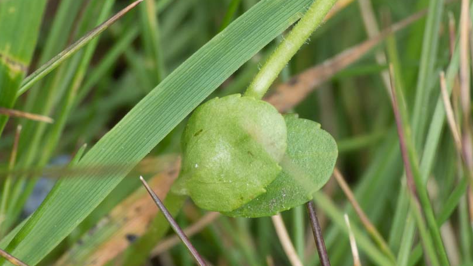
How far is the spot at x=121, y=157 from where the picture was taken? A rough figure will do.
Approximately 12 centimeters
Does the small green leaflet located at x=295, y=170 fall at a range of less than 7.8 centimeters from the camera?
No
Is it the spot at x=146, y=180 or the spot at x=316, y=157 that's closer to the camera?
The spot at x=316, y=157
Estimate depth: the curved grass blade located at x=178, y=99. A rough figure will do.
Approximately 12 centimeters
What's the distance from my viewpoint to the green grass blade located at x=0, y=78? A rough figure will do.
Approximately 11 centimeters
